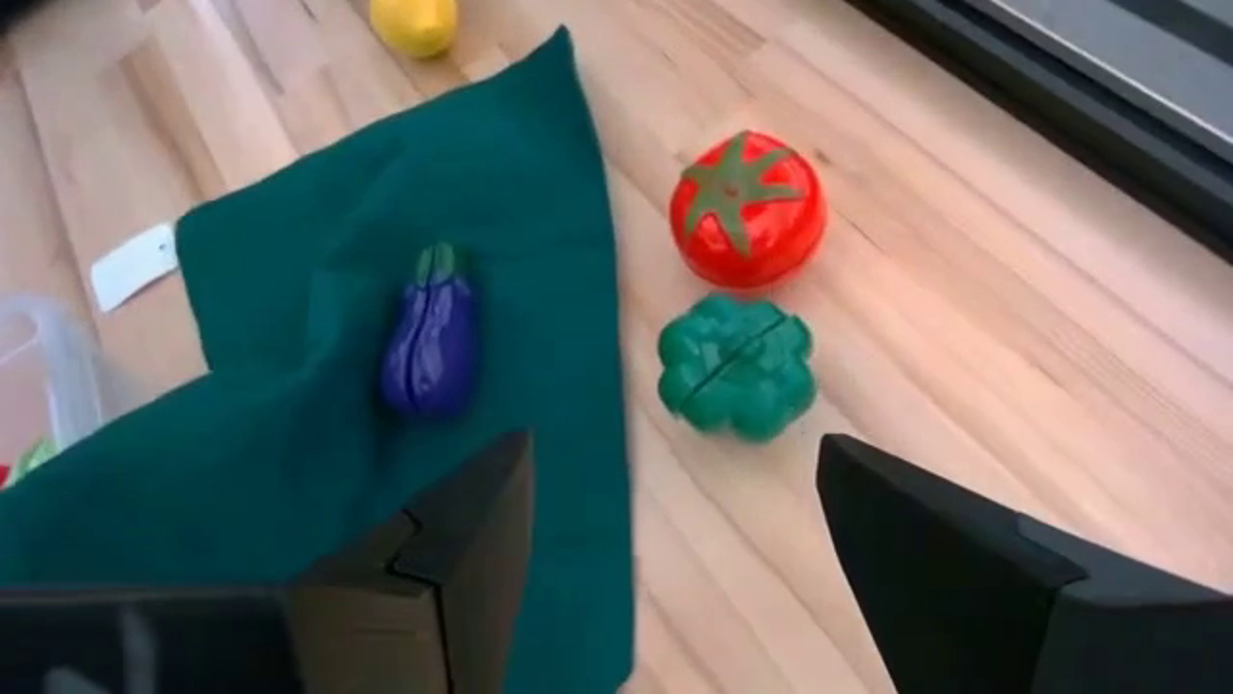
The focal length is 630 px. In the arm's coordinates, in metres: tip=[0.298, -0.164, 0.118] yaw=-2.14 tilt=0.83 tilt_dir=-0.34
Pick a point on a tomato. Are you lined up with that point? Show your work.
Tomato: pixel (746, 213)
Where the gripper would land if lowered vertically: (726, 555)
Gap right in the picture ~ 0.018 m
Gap up in the picture ~ 0.103 m
Picture right, in the arm's axes = (cos(yaw), sin(yaw)) = (cos(-2.14), sin(-2.14)) = (-0.539, -0.842)
Picture up, in the arm's axes = (-sin(yaw), cos(yaw)) = (0.842, -0.539)
Move = gap right * picture right + gap up * picture up = 0.018 * (-0.539, -0.842) + 0.103 * (0.842, -0.539) = (0.077, -0.071) m
New position = tip + move = (0.298, -0.164) + (0.077, -0.071) = (0.375, -0.235) m
Distance to move = sqrt(0.077**2 + (-0.071)**2) = 0.105 m
Lined up (within 0.02 m)? 0.105 >= 0.02, so no
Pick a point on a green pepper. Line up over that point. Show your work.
Green pepper: pixel (734, 346)
Where the gripper would land if lowered vertically: (726, 555)
Gap right in the picture ~ 0.010 m
Gap up in the picture ~ 0.053 m
Picture right, in the arm's axes = (cos(yaw), sin(yaw)) = (cos(-2.14), sin(-2.14)) = (-0.539, -0.842)
Picture up, in the arm's axes = (-sin(yaw), cos(yaw)) = (0.842, -0.539)
Move = gap right * picture right + gap up * picture up = 0.010 * (-0.539, -0.842) + 0.053 * (0.842, -0.539) = (0.039, -0.037) m
New position = tip + move = (0.298, -0.164) + (0.039, -0.037) = (0.337, -0.201) m
Distance to move = sqrt(0.039**2 + (-0.037)**2) = 0.054 m
Already lined up (within 0.02 m)? 0.054 >= 0.02, so no
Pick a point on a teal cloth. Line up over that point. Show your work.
Teal cloth: pixel (228, 482)
Where the gripper would land if lowered vertically: (726, 555)
Gap right in the picture ~ -0.147 m
Gap up in the picture ~ 0.016 m
Picture right, in the arm's axes = (cos(yaw), sin(yaw)) = (cos(-2.14), sin(-2.14)) = (-0.539, -0.842)
Picture up, in the arm's axes = (-sin(yaw), cos(yaw)) = (0.842, -0.539)
Move = gap right * picture right + gap up * picture up = -0.147 * (-0.539, -0.842) + 0.016 * (0.842, -0.539) = (0.093, 0.115) m
New position = tip + move = (0.298, -0.164) + (0.093, 0.115) = (0.391, -0.049) m
Distance to move = sqrt(0.093**2 + 0.115**2) = 0.148 m
Already lined up (within 0.02 m)? 0.148 >= 0.02, so no
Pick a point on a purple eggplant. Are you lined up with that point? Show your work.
Purple eggplant: pixel (430, 369)
Where the gripper would land if lowered vertically: (726, 555)
Gap right in the picture ~ -0.100 m
Gap up in the picture ~ 0.064 m
Picture right, in the arm's axes = (cos(yaw), sin(yaw)) = (cos(-2.14), sin(-2.14)) = (-0.539, -0.842)
Picture up, in the arm's axes = (-sin(yaw), cos(yaw)) = (0.842, -0.539)
Move = gap right * picture right + gap up * picture up = -0.100 * (-0.539, -0.842) + 0.064 * (0.842, -0.539) = (0.108, 0.050) m
New position = tip + move = (0.298, -0.164) + (0.108, 0.050) = (0.406, -0.114) m
Distance to move = sqrt(0.108**2 + 0.050**2) = 0.119 m
Lined up (within 0.02 m)? 0.119 >= 0.02, so no
